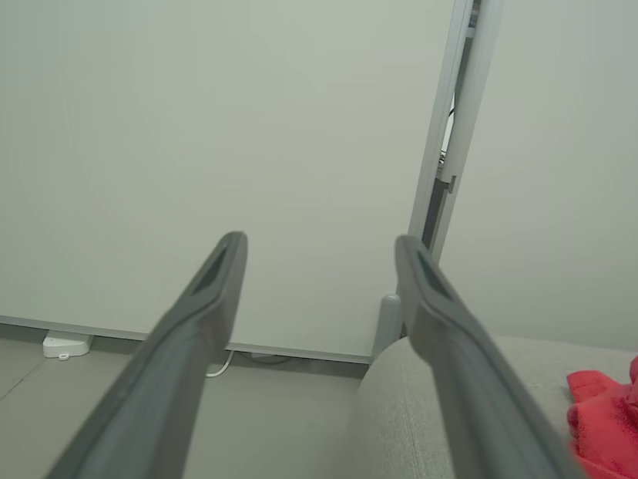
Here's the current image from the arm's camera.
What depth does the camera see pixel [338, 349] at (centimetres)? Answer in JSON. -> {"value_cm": 85.5}
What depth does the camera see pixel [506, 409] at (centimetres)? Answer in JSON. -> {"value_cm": 6.1}
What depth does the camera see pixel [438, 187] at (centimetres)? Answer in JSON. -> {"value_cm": 71.9}
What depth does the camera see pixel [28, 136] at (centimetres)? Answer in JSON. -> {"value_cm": 69.5}
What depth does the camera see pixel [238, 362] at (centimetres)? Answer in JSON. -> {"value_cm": 91.2}
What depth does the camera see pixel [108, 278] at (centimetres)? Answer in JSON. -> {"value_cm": 80.3}
